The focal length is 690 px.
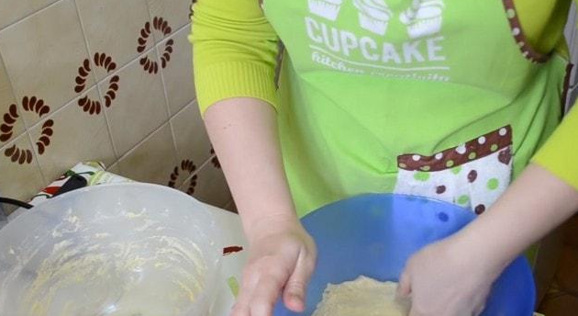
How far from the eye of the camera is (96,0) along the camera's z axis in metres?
0.93

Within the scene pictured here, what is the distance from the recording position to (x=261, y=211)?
61cm

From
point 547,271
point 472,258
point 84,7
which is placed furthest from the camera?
point 547,271

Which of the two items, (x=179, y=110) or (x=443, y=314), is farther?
(x=179, y=110)

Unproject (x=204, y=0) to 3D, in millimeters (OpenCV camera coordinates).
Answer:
(-85, -158, 697)

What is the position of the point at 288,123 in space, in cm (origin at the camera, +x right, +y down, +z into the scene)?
(0, -4, 81)

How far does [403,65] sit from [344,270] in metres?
0.23

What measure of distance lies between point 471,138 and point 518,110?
54mm

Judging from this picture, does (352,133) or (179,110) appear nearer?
(352,133)

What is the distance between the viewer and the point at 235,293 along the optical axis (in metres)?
0.76

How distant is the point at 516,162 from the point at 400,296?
193 millimetres

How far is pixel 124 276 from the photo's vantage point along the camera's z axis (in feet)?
2.59

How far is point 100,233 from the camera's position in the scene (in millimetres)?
813

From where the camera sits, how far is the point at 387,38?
1.96 feet

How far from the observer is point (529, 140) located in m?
0.70

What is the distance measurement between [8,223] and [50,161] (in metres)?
0.21

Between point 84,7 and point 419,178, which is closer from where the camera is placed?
point 419,178

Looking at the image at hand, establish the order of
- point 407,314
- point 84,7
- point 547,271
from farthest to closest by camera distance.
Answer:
point 547,271 > point 84,7 > point 407,314

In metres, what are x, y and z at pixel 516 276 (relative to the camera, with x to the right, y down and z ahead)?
(0.20, 0.10, 0.60)

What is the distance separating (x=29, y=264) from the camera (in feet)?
2.51

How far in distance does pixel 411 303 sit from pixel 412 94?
197mm

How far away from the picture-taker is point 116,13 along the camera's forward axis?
0.97 meters

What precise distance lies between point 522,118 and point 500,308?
0.19 m
